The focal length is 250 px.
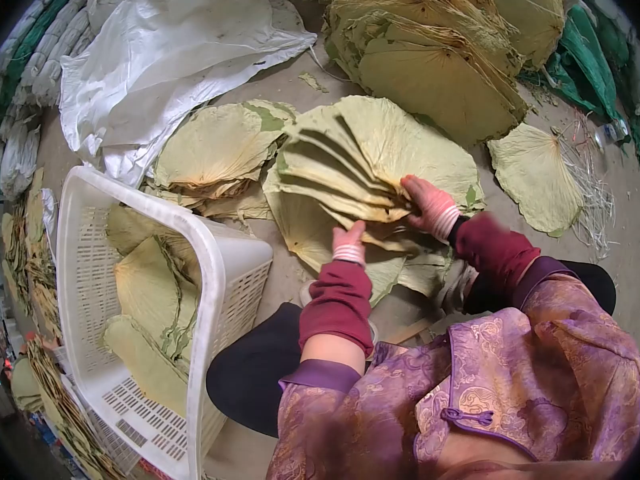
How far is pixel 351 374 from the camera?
0.926 ft

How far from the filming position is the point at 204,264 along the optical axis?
0.29 m

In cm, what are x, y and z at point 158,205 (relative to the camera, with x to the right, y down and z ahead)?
(-23.3, -4.9, 29.8)

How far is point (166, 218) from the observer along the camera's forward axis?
0.29 m

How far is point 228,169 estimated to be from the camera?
1.988 ft

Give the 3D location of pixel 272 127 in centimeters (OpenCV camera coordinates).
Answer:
(-12.4, -29.1, 58.7)

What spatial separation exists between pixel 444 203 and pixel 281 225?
404 millimetres

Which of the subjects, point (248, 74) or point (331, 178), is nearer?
point (331, 178)

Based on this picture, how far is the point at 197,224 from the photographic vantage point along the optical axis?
29.3 centimetres

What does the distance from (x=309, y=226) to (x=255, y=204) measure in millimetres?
171

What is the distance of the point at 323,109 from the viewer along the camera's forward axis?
1.654 feet

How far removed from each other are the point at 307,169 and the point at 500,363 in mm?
474

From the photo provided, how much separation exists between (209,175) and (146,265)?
11.82 inches

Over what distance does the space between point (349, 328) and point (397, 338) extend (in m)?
0.37

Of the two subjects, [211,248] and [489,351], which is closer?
[489,351]

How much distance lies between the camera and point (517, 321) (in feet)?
0.66

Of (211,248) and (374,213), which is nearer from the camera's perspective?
(211,248)

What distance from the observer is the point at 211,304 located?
0.947ft

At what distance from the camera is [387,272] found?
0.57 m

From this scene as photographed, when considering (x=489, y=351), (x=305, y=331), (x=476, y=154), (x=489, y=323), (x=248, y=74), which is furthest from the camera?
(x=248, y=74)

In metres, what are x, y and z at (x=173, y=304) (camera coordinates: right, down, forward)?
(-0.372, 0.163, 0.529)

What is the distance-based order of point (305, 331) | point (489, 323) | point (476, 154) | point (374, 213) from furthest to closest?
point (476, 154), point (374, 213), point (305, 331), point (489, 323)

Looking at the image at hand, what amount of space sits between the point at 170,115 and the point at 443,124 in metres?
0.86
